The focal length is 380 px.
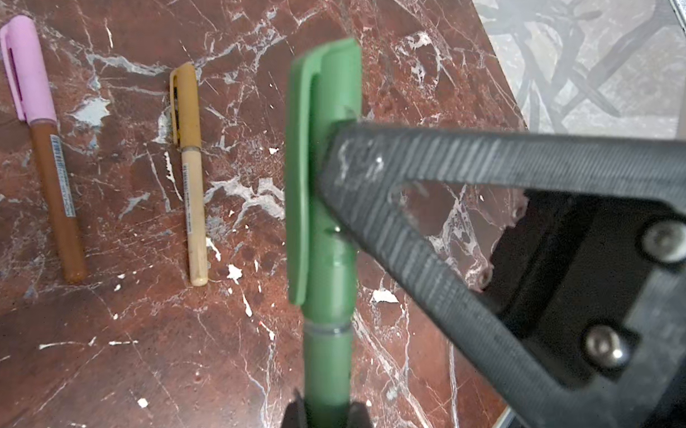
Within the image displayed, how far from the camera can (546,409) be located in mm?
74

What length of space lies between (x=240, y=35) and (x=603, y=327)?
1.000 feet

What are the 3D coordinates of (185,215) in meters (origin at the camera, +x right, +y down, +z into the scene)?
(-0.101, 0.001, 0.237)

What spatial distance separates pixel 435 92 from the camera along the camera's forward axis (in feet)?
1.49

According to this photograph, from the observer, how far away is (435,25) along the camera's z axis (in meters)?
0.50

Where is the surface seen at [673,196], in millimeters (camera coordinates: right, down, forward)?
(57, -3, 68)

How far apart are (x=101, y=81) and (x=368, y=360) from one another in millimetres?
257

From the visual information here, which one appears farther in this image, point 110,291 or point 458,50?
point 458,50

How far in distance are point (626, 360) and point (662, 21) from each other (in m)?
0.63

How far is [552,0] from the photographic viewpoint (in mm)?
583

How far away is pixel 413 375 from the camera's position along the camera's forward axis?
315 millimetres

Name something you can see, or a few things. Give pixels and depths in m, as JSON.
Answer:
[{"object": "green pen cap", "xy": [313, 163], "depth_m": 0.077}]

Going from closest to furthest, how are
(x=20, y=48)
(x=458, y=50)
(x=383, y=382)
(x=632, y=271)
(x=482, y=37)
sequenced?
(x=632, y=271)
(x=20, y=48)
(x=383, y=382)
(x=458, y=50)
(x=482, y=37)

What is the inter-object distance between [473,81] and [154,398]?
499 mm

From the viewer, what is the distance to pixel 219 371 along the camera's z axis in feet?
0.74

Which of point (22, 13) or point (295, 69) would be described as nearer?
point (295, 69)

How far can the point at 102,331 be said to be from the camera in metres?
0.19

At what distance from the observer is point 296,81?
0.249 feet
